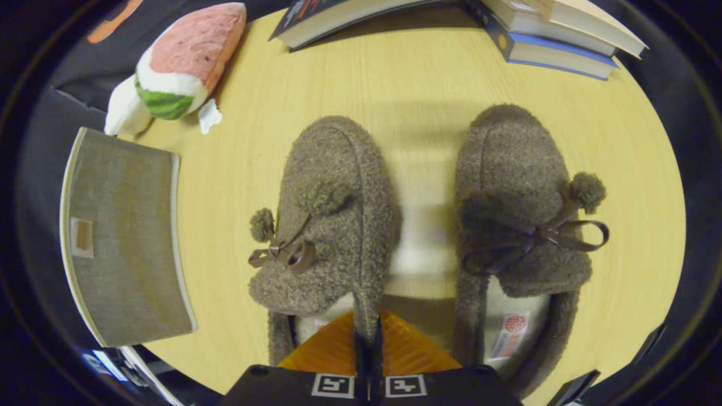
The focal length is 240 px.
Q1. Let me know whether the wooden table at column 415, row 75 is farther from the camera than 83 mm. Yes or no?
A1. Yes

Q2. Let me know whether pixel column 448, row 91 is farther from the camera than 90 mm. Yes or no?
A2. Yes

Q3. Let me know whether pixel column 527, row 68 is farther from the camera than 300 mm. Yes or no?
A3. No

